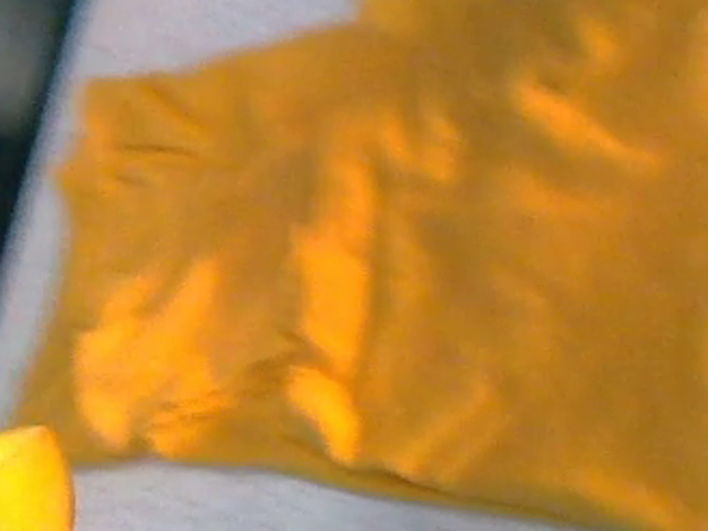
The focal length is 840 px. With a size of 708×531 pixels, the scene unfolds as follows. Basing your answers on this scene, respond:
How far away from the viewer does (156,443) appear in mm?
407

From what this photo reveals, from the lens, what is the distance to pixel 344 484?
1.149 feet

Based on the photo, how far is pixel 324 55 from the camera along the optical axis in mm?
423

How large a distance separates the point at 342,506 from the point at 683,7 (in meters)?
0.235

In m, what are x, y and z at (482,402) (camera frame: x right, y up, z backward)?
(0.047, -0.049, -0.312)

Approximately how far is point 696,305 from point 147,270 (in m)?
0.289

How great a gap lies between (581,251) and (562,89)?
66 mm

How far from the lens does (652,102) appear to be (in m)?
0.293

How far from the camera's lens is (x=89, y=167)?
51.4cm

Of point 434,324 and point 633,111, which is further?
point 434,324

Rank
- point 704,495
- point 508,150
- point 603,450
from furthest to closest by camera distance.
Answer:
point 508,150 > point 603,450 > point 704,495

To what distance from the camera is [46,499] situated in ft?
0.310

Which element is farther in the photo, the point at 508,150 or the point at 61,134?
the point at 61,134

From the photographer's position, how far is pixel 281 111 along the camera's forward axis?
433 millimetres

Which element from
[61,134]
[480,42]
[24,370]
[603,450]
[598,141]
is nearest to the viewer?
[603,450]

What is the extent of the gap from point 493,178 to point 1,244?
41.3 cm

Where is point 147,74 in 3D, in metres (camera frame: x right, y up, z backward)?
(-0.126, 0.117, -0.511)

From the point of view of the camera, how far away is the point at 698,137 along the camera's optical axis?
27.9cm

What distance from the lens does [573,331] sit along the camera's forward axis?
29.6cm

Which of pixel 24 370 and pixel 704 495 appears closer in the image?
pixel 704 495

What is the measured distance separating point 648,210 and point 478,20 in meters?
0.122

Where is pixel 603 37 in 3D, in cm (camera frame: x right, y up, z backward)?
(9.6, 8.8, -31.3)

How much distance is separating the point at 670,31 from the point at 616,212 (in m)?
0.070
